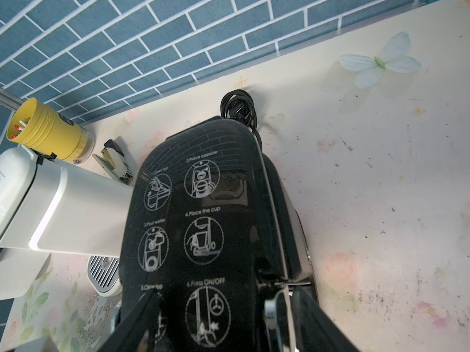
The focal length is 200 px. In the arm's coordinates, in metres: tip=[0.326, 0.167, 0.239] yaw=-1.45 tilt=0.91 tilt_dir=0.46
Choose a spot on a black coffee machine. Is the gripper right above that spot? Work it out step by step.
Black coffee machine: pixel (216, 273)
Going straight down, the gripper lands at: (221, 296)
Gap right in the picture ≈ 0.002 m
Gap up in the picture ≈ 0.010 m
Picture right, in the arm's axes = (cos(yaw), sin(yaw)) = (cos(-1.45), sin(-1.45)) = (0.121, -0.993)
Picture up, in the arm's axes = (-sin(yaw), cos(yaw)) = (0.993, 0.121)
Move = gap right · picture right + gap up · picture up = 0.002 · (0.121, -0.993) + 0.010 · (0.993, 0.121) = (0.010, -0.001) m
New position = tip + move = (0.326, 0.167) + (0.010, -0.001) = (0.336, 0.166) m
Length of the move = √(0.010² + (-0.001)²) = 0.010 m
Lined up (within 0.02 m)? 0.010 < 0.02, so yes
